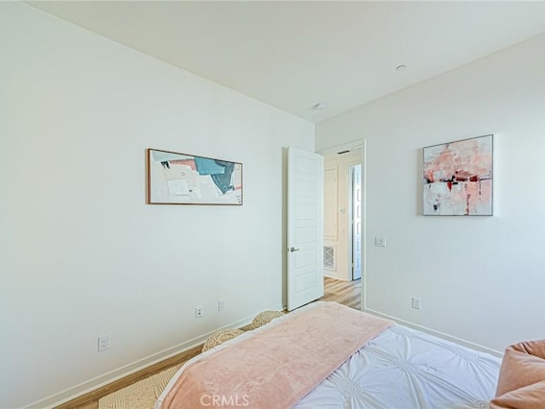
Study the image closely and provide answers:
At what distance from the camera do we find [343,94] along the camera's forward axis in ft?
9.49

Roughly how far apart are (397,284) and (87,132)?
10.9 ft

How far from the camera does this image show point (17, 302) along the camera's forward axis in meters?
1.63

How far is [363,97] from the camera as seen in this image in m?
2.96

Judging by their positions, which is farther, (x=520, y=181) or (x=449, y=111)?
(x=449, y=111)

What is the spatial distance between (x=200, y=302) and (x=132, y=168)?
1439 mm

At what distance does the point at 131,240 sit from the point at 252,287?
4.89ft

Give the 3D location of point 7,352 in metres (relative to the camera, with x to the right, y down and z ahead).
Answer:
(-1.69, 0.94, 1.60)

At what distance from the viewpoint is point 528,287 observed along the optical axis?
1.99 m

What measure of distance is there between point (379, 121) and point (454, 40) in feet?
3.55

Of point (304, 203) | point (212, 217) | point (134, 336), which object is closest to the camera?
point (134, 336)

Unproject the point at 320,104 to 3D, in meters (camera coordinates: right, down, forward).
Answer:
(0.62, -1.28, 3.15)

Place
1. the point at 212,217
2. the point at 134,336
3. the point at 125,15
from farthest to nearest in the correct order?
the point at 212,217 > the point at 134,336 > the point at 125,15

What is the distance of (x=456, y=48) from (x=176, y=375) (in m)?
3.09

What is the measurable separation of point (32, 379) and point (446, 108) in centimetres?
405

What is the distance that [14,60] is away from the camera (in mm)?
1628

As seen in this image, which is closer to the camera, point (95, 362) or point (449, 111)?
point (95, 362)

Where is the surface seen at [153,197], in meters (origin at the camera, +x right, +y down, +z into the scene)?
(-1.05, -0.06, 2.19)

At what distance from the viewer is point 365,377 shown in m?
1.14

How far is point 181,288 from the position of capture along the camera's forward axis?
2.39 m

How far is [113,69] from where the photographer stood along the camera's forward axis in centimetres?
202

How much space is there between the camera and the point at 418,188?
8.74 ft

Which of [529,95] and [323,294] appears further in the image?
[323,294]
